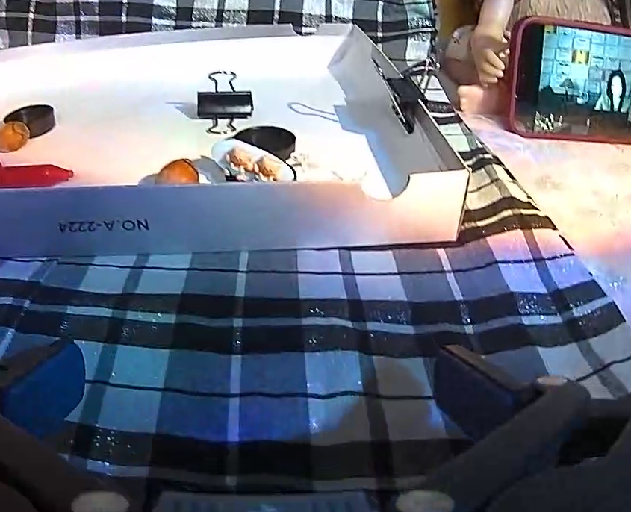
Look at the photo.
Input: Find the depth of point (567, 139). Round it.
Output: About 35 cm
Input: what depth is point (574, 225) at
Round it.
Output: About 26 cm
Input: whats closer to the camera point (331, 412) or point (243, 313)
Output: Point (331, 412)
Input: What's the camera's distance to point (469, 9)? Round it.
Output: About 42 cm
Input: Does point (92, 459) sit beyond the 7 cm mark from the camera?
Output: Yes
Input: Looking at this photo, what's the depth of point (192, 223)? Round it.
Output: About 21 cm
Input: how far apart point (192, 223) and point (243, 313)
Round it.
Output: About 4 cm
